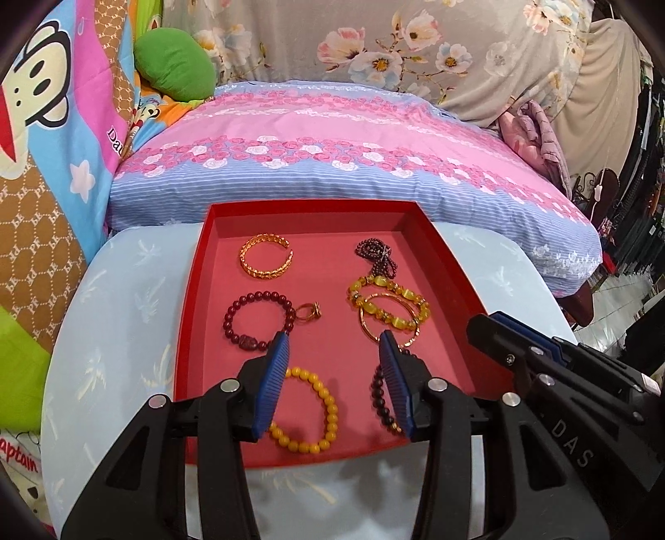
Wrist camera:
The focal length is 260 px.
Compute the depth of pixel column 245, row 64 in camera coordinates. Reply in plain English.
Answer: 71.2cm, roughly.
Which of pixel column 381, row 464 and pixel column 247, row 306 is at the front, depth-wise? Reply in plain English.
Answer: Looks like pixel column 381, row 464.
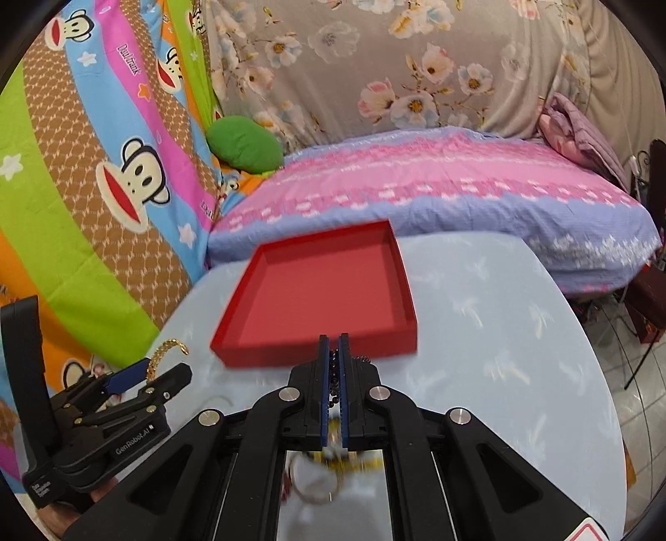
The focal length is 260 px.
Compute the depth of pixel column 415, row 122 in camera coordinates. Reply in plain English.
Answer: 98.1cm, roughly.
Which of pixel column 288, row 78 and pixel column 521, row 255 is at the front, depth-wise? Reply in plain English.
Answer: Looks like pixel column 521, row 255.
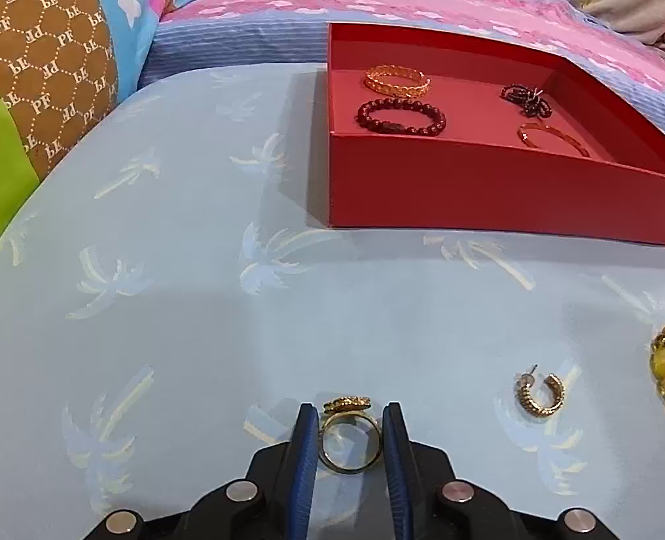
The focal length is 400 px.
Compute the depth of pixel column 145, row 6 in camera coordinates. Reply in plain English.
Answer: 36.3cm, roughly.
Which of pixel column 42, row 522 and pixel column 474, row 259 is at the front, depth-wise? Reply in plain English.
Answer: Looks like pixel column 42, row 522.
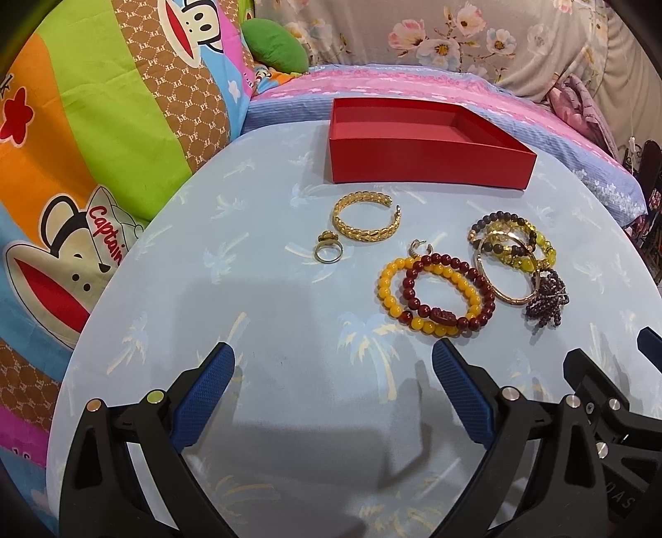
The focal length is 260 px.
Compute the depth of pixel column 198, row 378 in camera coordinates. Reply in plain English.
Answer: 8.0cm, roughly.
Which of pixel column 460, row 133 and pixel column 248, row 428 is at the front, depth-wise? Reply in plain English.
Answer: Looks like pixel column 248, row 428.
